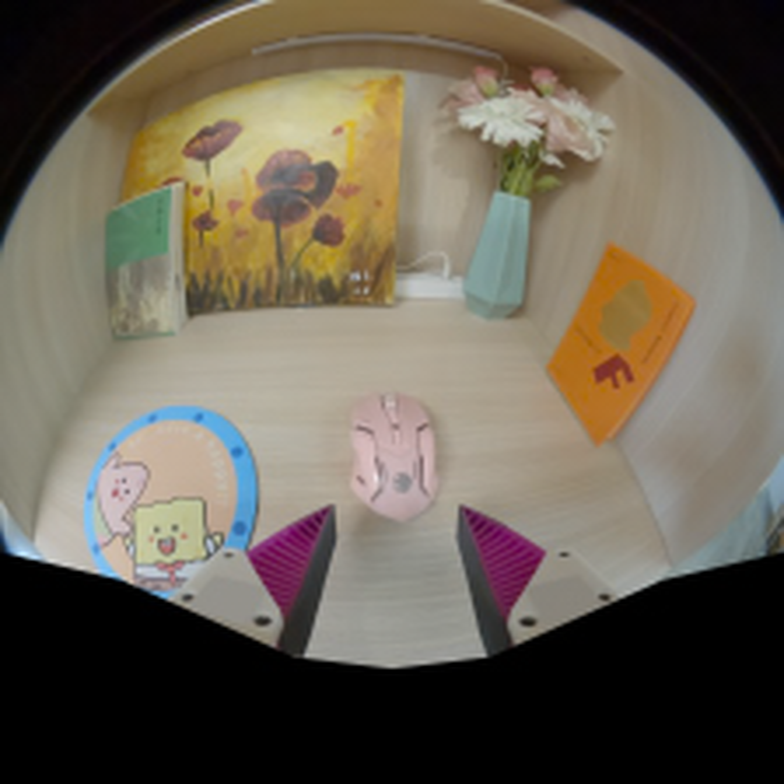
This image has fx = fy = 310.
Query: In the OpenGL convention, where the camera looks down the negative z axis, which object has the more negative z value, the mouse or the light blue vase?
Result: The light blue vase
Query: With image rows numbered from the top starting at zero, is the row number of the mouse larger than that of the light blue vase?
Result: Yes
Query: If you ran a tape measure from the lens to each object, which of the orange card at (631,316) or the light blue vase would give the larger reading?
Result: The light blue vase
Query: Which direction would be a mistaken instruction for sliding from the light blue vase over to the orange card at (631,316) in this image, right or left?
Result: Left
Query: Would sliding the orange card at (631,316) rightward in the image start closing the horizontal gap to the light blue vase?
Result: No
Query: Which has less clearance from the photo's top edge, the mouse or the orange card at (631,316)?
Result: The orange card
